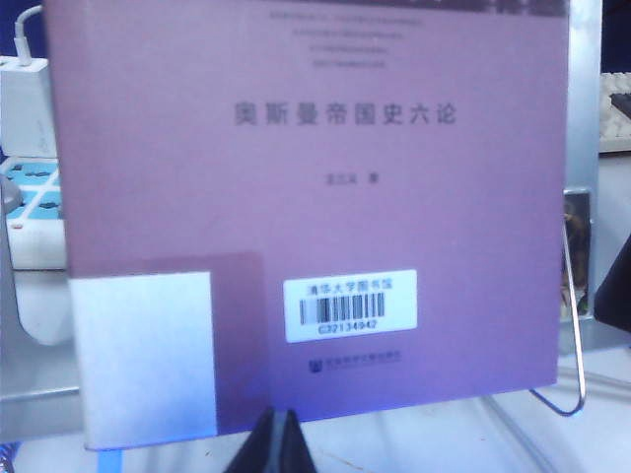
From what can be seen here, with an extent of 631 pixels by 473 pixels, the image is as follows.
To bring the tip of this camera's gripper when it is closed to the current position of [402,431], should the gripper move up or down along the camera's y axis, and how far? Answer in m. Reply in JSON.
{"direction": "down", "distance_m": 0.063}

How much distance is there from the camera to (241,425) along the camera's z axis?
12.9 cm

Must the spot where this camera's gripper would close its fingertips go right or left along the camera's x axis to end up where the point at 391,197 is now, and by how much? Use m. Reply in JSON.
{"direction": "right", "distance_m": 0.029}

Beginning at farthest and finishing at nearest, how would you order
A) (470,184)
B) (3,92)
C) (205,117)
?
(3,92)
(470,184)
(205,117)

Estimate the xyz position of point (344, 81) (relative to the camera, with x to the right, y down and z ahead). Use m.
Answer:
(0.006, -0.043, 0.124)

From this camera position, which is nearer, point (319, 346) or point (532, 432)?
point (319, 346)

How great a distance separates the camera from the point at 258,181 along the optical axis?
0.400 ft

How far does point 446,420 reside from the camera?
0.24m

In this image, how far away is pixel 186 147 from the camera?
0.12 m

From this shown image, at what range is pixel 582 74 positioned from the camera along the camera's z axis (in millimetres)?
192

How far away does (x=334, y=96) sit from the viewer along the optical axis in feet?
0.41

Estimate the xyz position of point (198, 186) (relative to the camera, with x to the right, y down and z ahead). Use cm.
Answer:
(-3.3, -1.3, 11.8)

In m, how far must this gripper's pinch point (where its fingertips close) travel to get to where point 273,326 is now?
0.04

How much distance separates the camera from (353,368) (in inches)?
5.32

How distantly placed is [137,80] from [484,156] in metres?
0.10

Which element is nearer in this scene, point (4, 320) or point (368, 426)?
point (4, 320)

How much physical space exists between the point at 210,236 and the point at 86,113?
1.65 inches

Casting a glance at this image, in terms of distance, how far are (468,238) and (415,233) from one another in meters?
0.02

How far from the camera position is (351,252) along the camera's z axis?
0.13 metres

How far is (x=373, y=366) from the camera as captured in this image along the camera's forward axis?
137mm

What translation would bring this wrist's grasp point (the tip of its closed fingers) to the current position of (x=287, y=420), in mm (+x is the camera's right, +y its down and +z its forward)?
(2, -2, -6)

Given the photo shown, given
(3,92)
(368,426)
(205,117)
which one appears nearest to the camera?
(205,117)

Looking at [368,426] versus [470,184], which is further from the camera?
[368,426]

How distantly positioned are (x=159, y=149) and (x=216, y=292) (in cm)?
4.0

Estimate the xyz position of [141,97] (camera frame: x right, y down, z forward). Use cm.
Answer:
(-4.6, -3.5, 11.2)

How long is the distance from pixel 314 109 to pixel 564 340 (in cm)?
15.7

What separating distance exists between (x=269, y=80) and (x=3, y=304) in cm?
11.9
